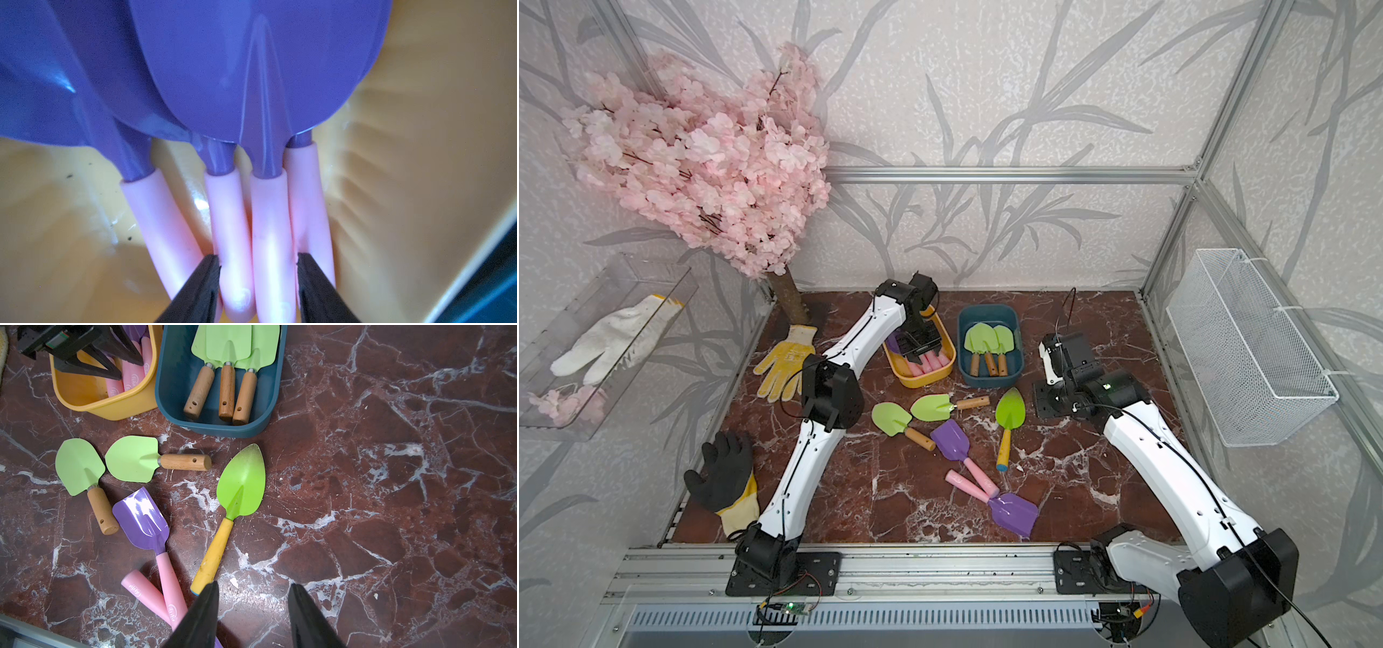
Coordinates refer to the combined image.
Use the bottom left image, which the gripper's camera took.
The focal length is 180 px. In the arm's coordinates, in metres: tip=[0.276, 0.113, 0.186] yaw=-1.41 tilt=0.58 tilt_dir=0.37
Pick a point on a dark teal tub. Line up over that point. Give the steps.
Dark teal tub: at (213, 430)
Where the gripper would land: (270, 537)
Offset right in the picture ≈ -0.071 m
Offset up in the picture ≈ 0.135 m
Picture right, in the arm's axes = (cos(yaw), sin(yaw)) = (cos(-1.41), sin(-1.41)) = (0.160, -0.987)
Picture up, in the arm's axes = (-sin(yaw), cos(yaw)) = (0.987, 0.160)
Move = offset right × picture right + offset up × picture up = -0.071 × (0.160, -0.987) + 0.135 × (0.987, 0.160) = (0.122, 0.092) m
Goal = tip + move = (0.276, 0.113) + (0.122, 0.092) = (0.398, 0.205) m
Length of the move = √(0.122² + 0.092²) = 0.153 m
Lined up to begin with (within 0.02 m)? 0.153 ≥ 0.02, so no
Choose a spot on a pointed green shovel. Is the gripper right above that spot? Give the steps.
Pointed green shovel: at (242, 481)
Where the gripper would land: (270, 537)
Offset right in the picture ≈ -0.043 m
Offset up in the picture ≈ 0.079 m
Picture right, in the arm's axes = (cos(yaw), sin(yaw)) = (cos(-1.41), sin(-1.41)) = (0.160, -0.987)
Picture up, in the arm's axes = (-sin(yaw), cos(yaw)) = (0.987, 0.160)
Move = offset right × picture right + offset up × picture up = -0.043 × (0.160, -0.987) + 0.079 × (0.987, 0.160) = (0.071, 0.055) m
Goal = tip + move = (0.276, 0.113) + (0.071, 0.055) = (0.347, 0.168) m
Length of the move = √(0.071² + 0.055²) = 0.090 m
Lined up (within 0.02 m)? 0.090 ≥ 0.02, so no
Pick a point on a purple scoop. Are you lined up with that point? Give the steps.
Purple scoop: at (142, 514)
Where the gripper would land: (270, 537)
Offset right in the picture ≈ -0.198 m
Offset up in the picture ≈ 0.030 m
Picture right, in the arm's axes = (cos(yaw), sin(yaw)) = (cos(-1.41), sin(-1.41)) = (0.160, -0.987)
Picture up, in the arm's axes = (-sin(yaw), cos(yaw)) = (0.987, 0.160)
Move = offset right × picture right + offset up × picture up = -0.198 × (0.160, -0.987) + 0.030 × (0.987, 0.160) = (-0.002, 0.200) m
Goal = tip + move = (0.276, 0.113) + (-0.002, 0.200) = (0.274, 0.313) m
Length of the move = √((-0.002)² + 0.200²) = 0.200 m
Lined up (within 0.02 m)? 0.200 ≥ 0.02, so no
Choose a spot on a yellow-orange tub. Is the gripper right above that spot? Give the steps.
Yellow-orange tub: at (112, 405)
Where the gripper would land: (270, 537)
Offset right in the picture ≈ -0.226 m
Offset up in the picture ≈ 0.179 m
Picture right, in the arm's axes = (cos(yaw), sin(yaw)) = (cos(-1.41), sin(-1.41)) = (0.160, -0.987)
Picture up, in the arm's axes = (-sin(yaw), cos(yaw)) = (0.987, 0.160)
Move = offset right × picture right + offset up × picture up = -0.226 × (0.160, -0.987) + 0.179 × (0.987, 0.160) = (0.141, 0.252) m
Goal = tip + move = (0.276, 0.113) + (0.141, 0.252) = (0.417, 0.365) m
Length of the move = √(0.141² + 0.252²) = 0.289 m
Lined up (within 0.02 m)? 0.289 ≥ 0.02, so no
